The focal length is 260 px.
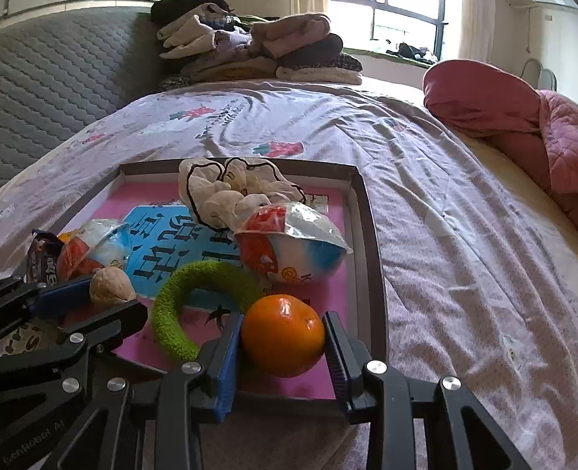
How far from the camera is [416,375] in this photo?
120mm

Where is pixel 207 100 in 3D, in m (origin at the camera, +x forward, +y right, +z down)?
(0.607, -0.220, -0.373)

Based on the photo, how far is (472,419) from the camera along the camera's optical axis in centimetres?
4.6

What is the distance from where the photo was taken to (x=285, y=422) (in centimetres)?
10.4

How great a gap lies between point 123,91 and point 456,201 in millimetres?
1233

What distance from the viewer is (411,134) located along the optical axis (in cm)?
43.5

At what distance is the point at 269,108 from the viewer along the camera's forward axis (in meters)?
0.520

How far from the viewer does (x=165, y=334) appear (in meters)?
0.119

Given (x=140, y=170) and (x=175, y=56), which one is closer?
(x=140, y=170)

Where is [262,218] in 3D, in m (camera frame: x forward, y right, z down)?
(0.151, -0.015, -0.010)

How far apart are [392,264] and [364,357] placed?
0.401 ft

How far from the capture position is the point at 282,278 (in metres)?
0.150

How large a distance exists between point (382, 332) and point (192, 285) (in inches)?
4.48

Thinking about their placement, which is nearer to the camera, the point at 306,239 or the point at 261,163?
the point at 306,239

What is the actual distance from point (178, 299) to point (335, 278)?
0.105 m

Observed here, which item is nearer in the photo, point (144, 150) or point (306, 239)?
point (306, 239)

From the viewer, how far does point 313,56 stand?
925 mm

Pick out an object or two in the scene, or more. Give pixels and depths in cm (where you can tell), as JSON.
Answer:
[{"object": "green ring", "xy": [188, 295]}, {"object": "tangerine", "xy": [283, 335], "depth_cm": 9.6}]
